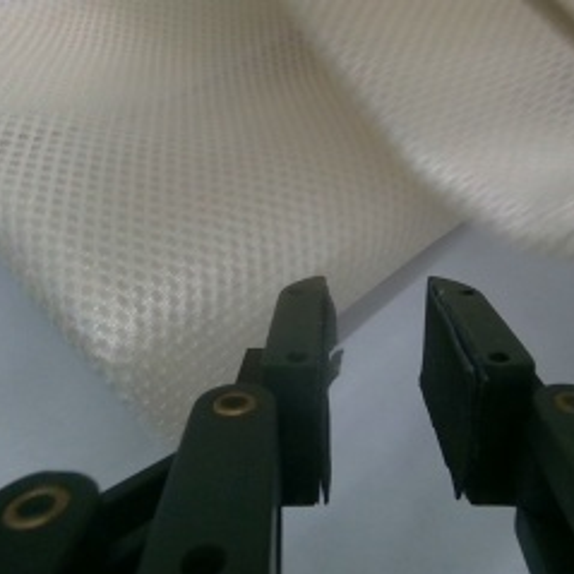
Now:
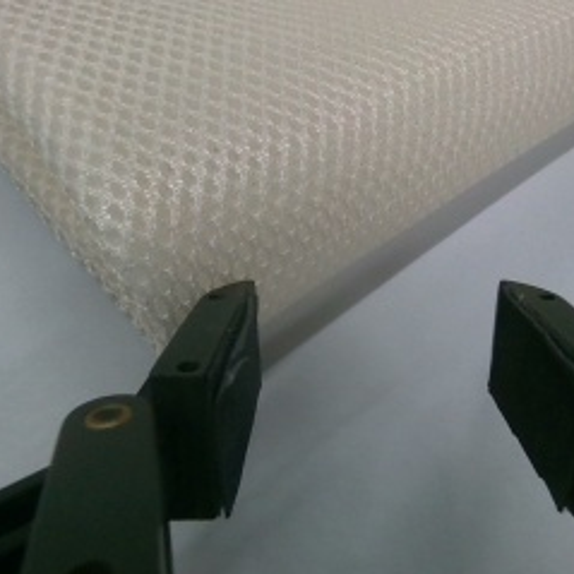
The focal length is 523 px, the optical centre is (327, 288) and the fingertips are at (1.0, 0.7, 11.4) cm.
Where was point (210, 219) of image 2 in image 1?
[175, 325]
